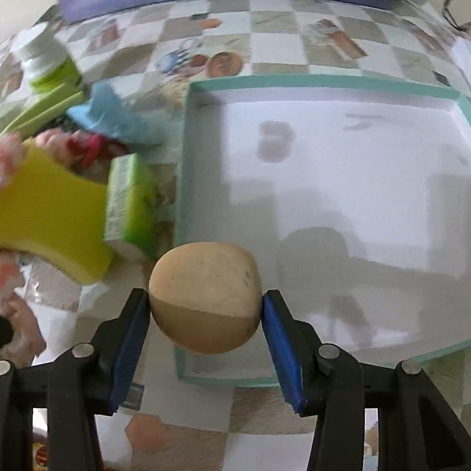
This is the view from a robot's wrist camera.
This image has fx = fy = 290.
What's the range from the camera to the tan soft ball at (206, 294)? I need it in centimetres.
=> 11 centimetres
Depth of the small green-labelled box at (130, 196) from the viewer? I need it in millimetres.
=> 178 millimetres
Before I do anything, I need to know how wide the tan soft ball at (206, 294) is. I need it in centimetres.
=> 5 centimetres
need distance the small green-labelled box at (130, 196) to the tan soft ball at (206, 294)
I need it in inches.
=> 4 inches
